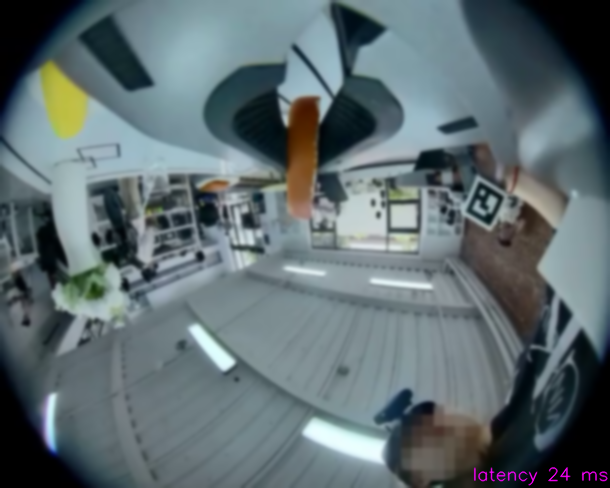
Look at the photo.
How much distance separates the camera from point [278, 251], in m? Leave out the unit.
5.31

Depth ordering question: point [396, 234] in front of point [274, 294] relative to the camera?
No.

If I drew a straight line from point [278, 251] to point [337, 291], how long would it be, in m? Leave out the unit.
3.06

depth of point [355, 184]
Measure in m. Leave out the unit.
4.03

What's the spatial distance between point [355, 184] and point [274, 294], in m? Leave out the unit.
3.81

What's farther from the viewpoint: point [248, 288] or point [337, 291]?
point [248, 288]

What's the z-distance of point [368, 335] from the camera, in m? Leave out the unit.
1.87

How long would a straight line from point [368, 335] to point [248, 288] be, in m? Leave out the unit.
3.01

